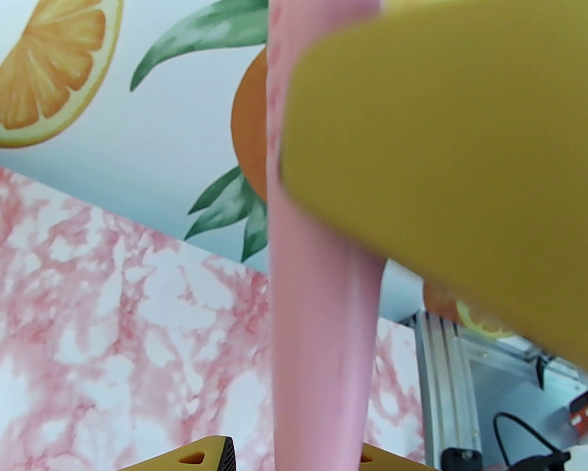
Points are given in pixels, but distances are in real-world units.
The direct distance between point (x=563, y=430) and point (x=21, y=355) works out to 0.81 metres.
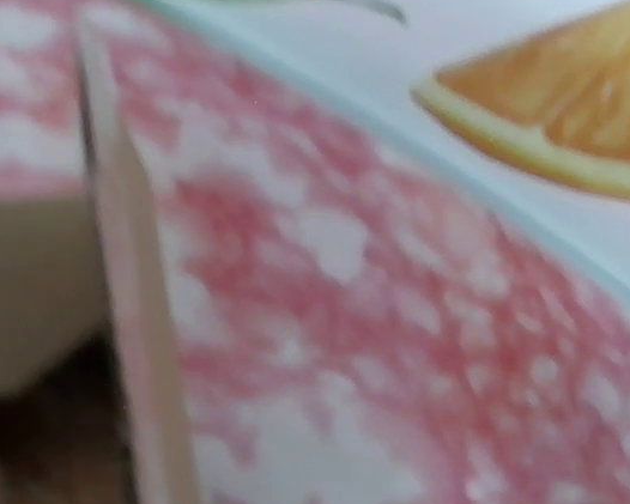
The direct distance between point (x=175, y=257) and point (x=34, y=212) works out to 0.19 metres.
